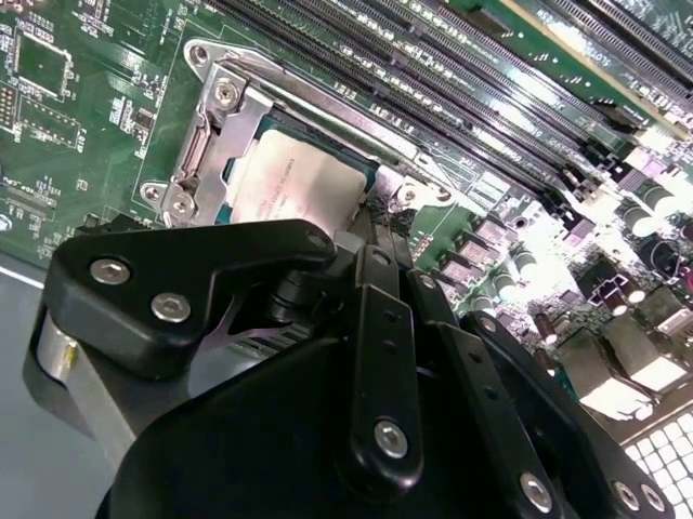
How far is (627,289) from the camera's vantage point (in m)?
0.162

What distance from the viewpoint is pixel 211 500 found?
0.051 metres

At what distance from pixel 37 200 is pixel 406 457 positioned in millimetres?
177

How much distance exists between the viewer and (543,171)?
0.482 feet

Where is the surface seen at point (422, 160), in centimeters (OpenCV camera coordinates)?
(2.7, -3.3, 14.8)

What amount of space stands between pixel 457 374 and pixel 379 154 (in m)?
0.085

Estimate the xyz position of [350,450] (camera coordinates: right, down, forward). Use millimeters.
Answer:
(1, 27, 59)

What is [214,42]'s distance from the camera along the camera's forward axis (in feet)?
0.432

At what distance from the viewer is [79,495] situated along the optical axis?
26.5 centimetres

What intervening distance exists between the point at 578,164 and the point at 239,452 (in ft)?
0.445

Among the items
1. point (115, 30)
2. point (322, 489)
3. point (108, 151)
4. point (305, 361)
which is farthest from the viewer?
point (108, 151)

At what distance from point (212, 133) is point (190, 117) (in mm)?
11

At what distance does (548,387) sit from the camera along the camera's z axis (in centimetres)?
10.1

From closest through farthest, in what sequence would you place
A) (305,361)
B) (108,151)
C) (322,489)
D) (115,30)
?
(322,489) < (305,361) < (115,30) < (108,151)

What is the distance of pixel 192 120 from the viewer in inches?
5.59

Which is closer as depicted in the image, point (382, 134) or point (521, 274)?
point (382, 134)

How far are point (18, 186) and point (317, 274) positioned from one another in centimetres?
13.7

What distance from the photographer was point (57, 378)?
0.076 meters

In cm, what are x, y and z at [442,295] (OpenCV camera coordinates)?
(2.8, 1.1, 12.4)

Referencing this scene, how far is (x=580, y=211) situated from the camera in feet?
0.460

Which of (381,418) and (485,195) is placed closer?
(381,418)

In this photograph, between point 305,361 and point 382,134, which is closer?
point 305,361
